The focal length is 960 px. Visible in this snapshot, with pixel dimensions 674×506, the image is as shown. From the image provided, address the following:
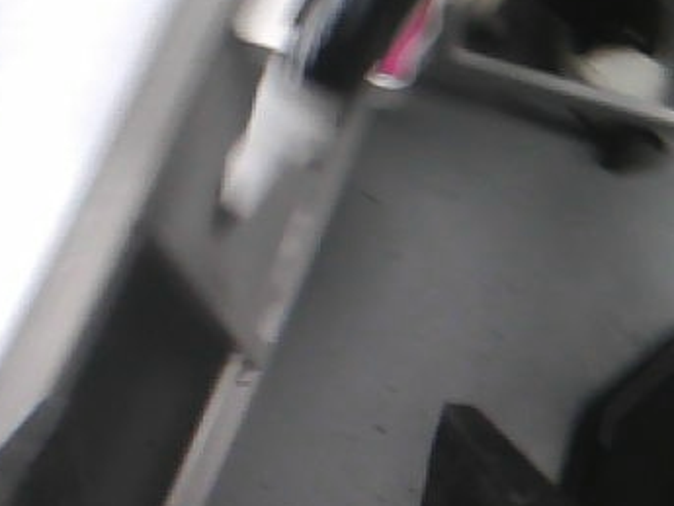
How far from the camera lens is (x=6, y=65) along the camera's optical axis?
264 mm

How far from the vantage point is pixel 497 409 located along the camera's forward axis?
1.075 meters

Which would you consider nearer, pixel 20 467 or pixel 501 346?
pixel 20 467

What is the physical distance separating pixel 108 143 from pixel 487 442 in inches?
8.27

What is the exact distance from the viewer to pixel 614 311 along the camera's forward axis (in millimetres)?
1106

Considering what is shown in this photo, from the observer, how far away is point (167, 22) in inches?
11.80

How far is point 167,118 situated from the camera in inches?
11.77

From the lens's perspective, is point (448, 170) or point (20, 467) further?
point (448, 170)

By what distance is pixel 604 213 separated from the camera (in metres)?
1.145

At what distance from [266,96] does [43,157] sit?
5.51 inches

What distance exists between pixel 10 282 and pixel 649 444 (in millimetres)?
777

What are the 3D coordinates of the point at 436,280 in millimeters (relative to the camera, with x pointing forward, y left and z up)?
(1123, -113, -31)

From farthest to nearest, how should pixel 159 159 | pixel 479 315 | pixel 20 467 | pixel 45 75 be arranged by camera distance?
pixel 479 315
pixel 159 159
pixel 45 75
pixel 20 467

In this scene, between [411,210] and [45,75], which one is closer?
[45,75]

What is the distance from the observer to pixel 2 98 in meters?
0.264

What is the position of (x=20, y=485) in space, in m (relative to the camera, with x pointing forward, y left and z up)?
(0.088, 0.029, -0.021)

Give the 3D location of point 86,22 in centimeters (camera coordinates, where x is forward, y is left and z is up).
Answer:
(28.0, 7.5, 6.9)

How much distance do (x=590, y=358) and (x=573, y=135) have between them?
270mm

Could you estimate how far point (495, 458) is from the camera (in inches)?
3.95

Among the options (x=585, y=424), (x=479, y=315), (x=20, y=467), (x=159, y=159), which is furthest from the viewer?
(x=479, y=315)

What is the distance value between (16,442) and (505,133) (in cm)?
112.4

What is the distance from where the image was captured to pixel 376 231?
1.144m

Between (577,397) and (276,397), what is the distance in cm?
32.4
